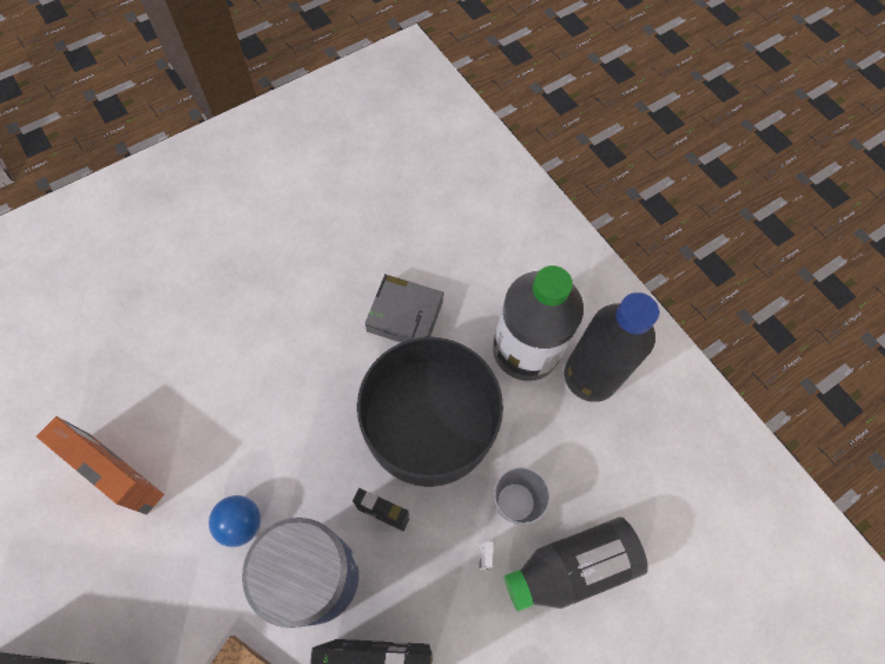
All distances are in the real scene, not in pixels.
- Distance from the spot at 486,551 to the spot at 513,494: 8.1 cm
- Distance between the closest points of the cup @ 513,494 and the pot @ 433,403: 2.1 cm
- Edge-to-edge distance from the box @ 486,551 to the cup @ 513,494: 2.3 cm
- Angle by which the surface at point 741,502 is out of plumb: 90 deg
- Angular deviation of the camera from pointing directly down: 23 deg
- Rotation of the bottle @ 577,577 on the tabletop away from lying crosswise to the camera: 20 deg
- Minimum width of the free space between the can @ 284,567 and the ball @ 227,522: 2.4 cm
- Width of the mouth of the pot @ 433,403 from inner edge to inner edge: 12.2 cm
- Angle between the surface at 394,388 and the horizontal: 0 deg
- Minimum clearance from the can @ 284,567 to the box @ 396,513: 2.9 cm
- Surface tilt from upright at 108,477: 90 deg
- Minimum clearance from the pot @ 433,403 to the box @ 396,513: 2.5 cm
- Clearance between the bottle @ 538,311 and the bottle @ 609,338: 0.7 cm
